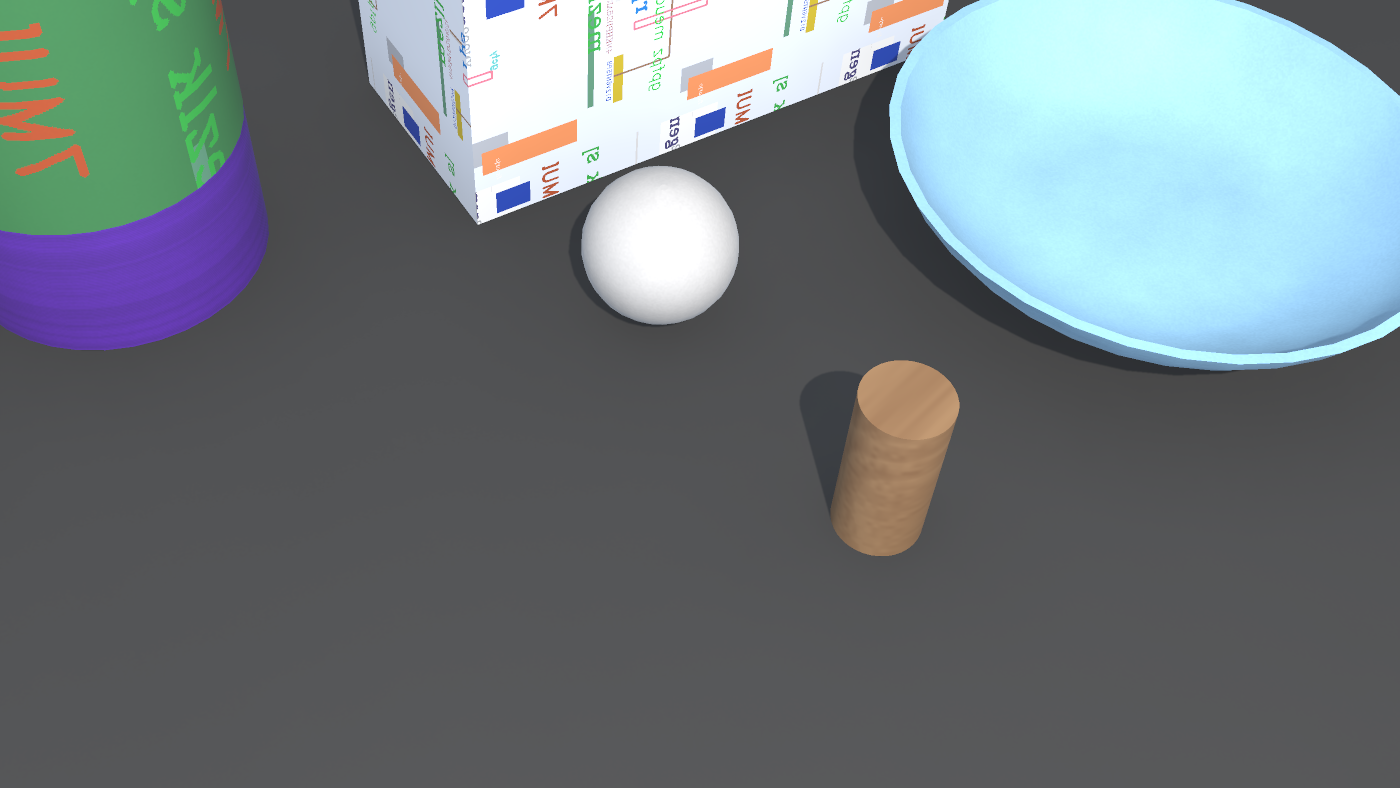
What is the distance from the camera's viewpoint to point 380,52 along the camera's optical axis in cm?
42.2

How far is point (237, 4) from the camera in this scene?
0.46 m

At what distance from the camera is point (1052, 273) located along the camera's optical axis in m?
0.41

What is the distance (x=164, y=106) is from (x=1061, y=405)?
0.23 m

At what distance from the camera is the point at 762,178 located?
16.87 inches

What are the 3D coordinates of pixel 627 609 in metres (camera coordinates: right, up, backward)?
(-0.016, -0.048, -0.336)

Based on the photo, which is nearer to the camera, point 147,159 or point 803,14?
point 147,159

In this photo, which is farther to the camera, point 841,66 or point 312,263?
point 841,66

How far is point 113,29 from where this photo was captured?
311 mm

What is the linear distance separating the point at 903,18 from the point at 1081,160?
68 mm

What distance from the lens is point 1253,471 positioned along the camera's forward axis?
0.37 meters

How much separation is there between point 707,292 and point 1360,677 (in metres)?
0.17

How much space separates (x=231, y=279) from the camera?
1.255 feet

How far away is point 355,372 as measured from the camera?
374mm

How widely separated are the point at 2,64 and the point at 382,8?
0.394ft

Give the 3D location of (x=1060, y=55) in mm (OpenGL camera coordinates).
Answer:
(107, 101, -448)
